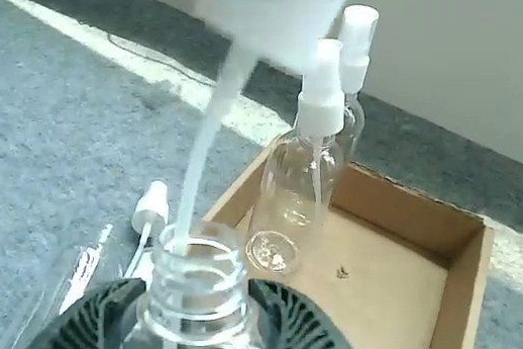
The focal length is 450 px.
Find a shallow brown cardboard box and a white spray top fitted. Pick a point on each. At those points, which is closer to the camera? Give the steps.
Shallow brown cardboard box: pixel (397, 272), depth ≈ 30.3 cm
White spray top fitted: pixel (360, 18), depth ≈ 22.9 cm
Depths: 22.9 < 30.3
Answer: white spray top fitted
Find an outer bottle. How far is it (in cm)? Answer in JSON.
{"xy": [197, 308], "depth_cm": 10.0}
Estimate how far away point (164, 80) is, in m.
0.44
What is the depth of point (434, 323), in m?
0.28
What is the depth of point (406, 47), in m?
0.42
